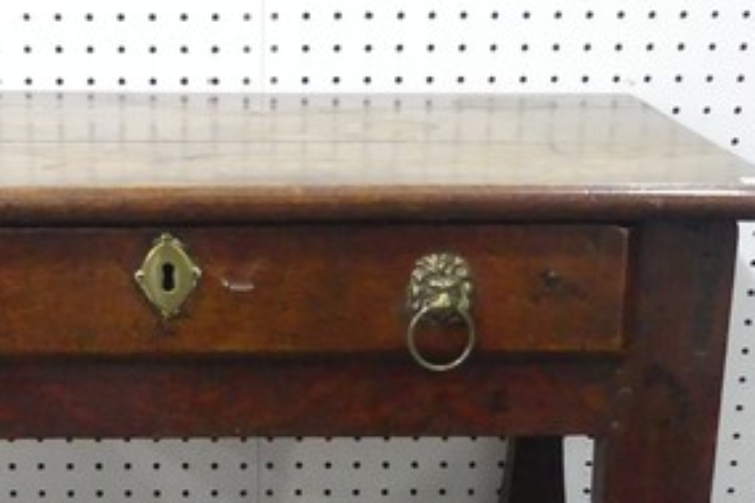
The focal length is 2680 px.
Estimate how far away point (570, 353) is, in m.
1.709
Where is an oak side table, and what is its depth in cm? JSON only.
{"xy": [173, 345], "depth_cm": 169.4}
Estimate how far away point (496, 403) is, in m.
1.723
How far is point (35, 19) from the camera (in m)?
2.051
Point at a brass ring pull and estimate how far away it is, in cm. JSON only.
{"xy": [441, 305], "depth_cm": 167.3}
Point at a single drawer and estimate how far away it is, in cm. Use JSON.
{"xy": [221, 297], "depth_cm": 168.5}
